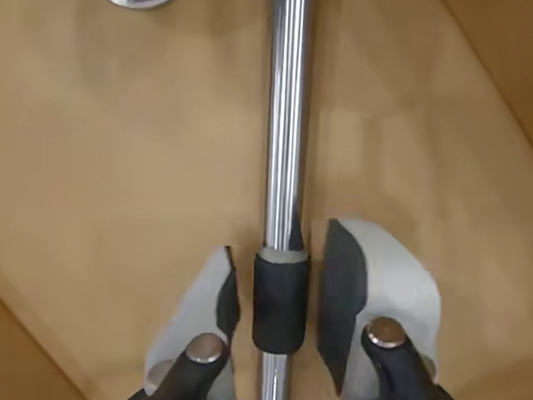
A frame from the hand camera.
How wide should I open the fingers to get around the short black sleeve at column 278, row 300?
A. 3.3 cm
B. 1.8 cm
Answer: B
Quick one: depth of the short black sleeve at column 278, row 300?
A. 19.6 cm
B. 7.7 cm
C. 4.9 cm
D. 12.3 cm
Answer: D
